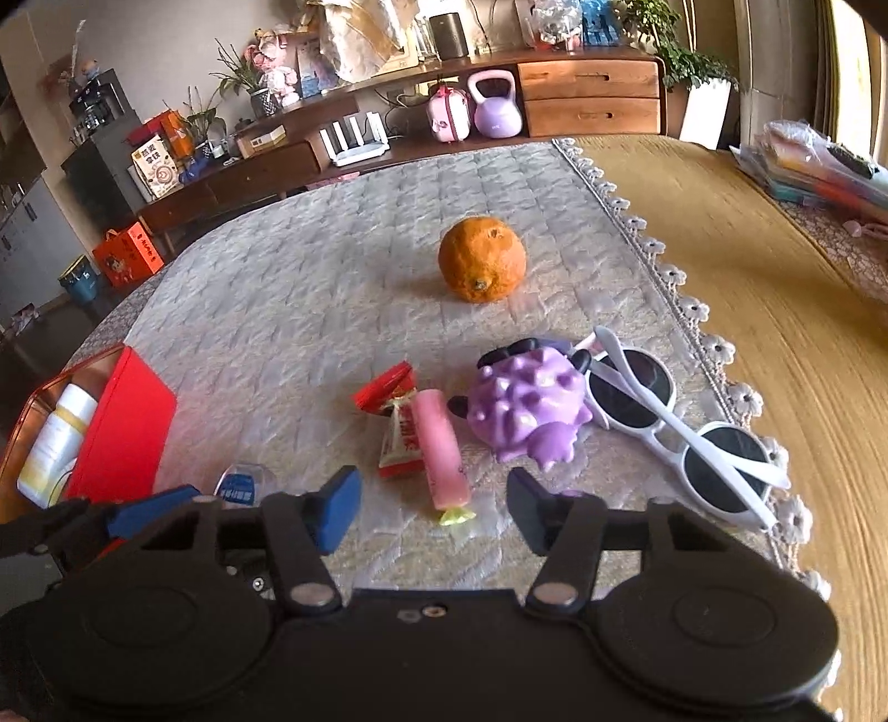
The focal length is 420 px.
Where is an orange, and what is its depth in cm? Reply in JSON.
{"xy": [482, 260], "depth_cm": 22.6}
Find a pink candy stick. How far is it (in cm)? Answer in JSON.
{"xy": [442, 453], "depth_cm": 17.2}
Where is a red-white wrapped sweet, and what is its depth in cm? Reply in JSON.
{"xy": [397, 428], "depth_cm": 19.0}
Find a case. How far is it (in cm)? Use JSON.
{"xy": [242, 484], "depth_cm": 19.2}
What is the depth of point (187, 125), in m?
1.586
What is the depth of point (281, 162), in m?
1.470
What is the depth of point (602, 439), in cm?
17.9
